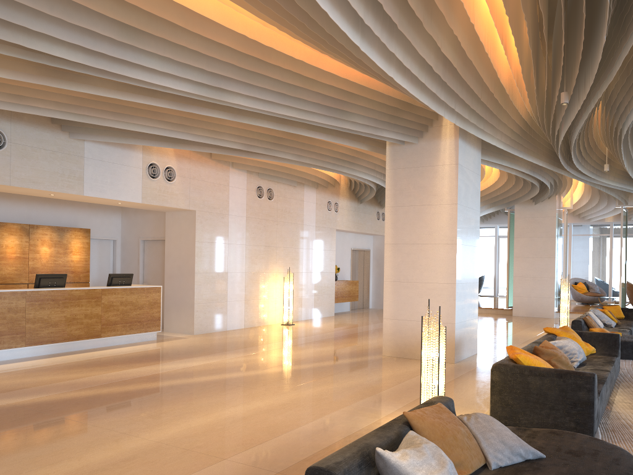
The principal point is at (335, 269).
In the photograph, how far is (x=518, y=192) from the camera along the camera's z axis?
52.6ft

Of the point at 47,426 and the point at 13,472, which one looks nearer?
the point at 13,472

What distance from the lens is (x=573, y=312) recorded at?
16834 mm

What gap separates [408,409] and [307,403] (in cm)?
108

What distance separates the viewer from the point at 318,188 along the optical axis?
15.5 m

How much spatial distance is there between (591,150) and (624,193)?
583 centimetres

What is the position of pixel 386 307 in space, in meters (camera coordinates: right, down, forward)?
(0.85, 0.65, 9.19)

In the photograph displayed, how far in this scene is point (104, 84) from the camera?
6582 millimetres

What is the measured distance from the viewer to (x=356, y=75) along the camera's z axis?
7.23m

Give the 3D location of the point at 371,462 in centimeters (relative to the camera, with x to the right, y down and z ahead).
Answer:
(18, 95, 271)

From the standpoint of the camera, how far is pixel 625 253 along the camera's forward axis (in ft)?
55.5

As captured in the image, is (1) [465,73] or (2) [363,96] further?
(2) [363,96]

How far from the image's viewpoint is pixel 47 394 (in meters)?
6.12

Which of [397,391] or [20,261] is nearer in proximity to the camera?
[397,391]

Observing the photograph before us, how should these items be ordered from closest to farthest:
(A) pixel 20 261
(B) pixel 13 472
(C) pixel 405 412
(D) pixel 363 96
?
(C) pixel 405 412 → (B) pixel 13 472 → (D) pixel 363 96 → (A) pixel 20 261

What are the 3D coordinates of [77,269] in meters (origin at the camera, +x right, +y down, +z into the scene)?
(-5.44, 0.00, 11.57)

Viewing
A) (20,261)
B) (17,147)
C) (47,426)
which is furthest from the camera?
(20,261)

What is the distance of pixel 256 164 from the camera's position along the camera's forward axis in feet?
41.3

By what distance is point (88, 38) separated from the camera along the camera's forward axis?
537 cm

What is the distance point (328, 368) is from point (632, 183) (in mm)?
9863

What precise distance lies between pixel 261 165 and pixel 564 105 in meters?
7.25

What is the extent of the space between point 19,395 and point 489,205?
1613 centimetres

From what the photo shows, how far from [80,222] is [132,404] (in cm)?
752
